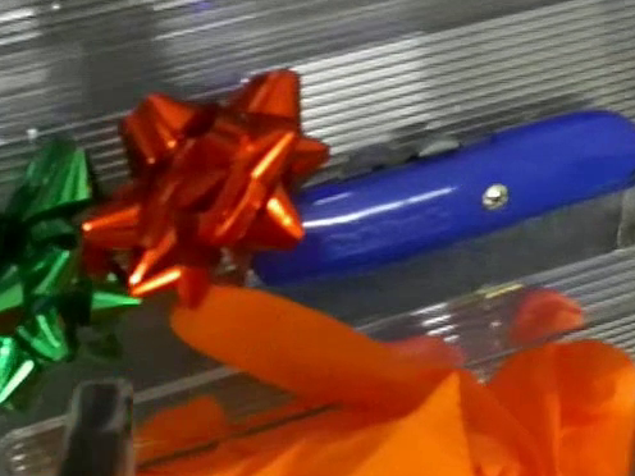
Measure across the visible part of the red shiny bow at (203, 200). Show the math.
Real size ≈ 5.3 cm
Edge pixels: (169, 290), (249, 79)
Size in the image = √((249 - 169)² + (290 - 79)²) = 226 px
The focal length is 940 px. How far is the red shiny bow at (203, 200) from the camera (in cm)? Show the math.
Depth = focal length · real size / size in the image = 940 · 5.3 / 226 = 22.0 cm
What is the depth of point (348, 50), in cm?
25.5
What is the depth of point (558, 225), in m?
0.286
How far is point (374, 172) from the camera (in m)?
0.266
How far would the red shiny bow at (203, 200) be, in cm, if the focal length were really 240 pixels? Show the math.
Depth = focal length · real size / size in the image = 240 · 5.3 / 226 = 5.6 cm
